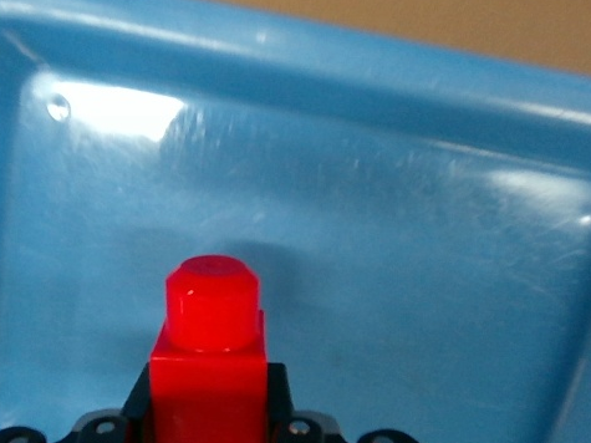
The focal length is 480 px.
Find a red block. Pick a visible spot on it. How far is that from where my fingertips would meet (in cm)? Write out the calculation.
Where the fingertips would meet: pixel (213, 410), depth ≈ 16.4 cm
Red block: pixel (208, 362), depth ≈ 12.8 cm
Ahead = object depth - fingertip depth = 12.8 - 16.4 = -3.6 cm
Right of the fingertips ≈ 0.1 cm
Down from the fingertips ≈ -2.7 cm
Total distance = √(ahead² + right² + down²) = √((-3.6)² + 0.1² + (-2.7)²) = 4.5 cm
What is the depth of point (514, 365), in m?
0.178
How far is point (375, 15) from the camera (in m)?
0.156
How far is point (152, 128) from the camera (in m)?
0.165
